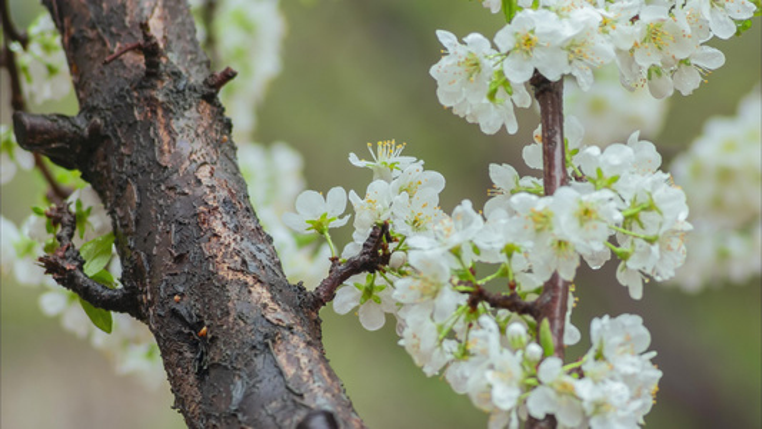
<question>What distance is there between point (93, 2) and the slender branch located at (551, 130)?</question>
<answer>About 312 mm</answer>
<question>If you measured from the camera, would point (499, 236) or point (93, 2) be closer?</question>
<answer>Point (499, 236)</answer>
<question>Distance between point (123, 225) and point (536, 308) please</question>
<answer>About 235 mm</answer>
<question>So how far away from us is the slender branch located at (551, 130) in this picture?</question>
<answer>About 559 mm</answer>
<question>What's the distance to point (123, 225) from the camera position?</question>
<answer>About 642 mm</answer>
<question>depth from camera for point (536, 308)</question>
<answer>About 524 mm</answer>
